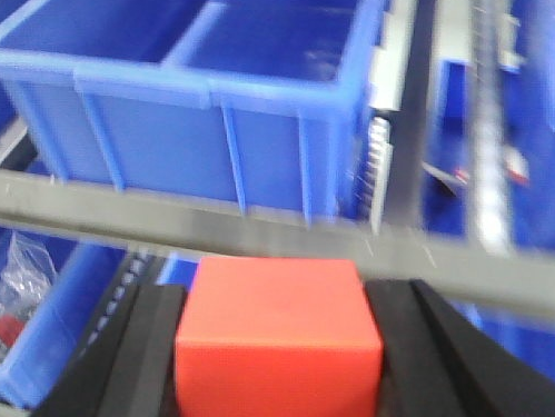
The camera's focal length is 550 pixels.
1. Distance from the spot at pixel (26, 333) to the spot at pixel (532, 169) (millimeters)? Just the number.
815
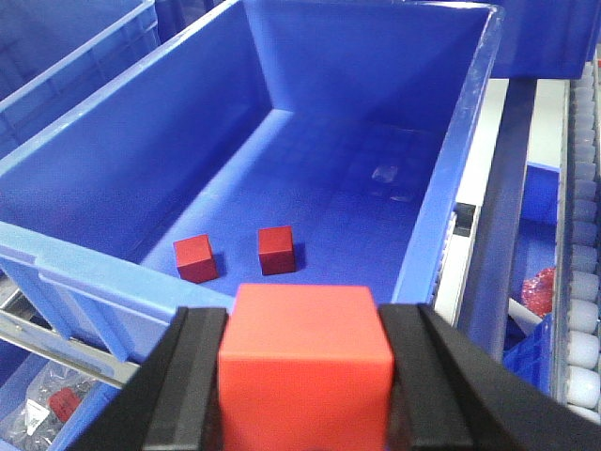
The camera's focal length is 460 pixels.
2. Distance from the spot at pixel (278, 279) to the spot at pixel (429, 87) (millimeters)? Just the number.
334
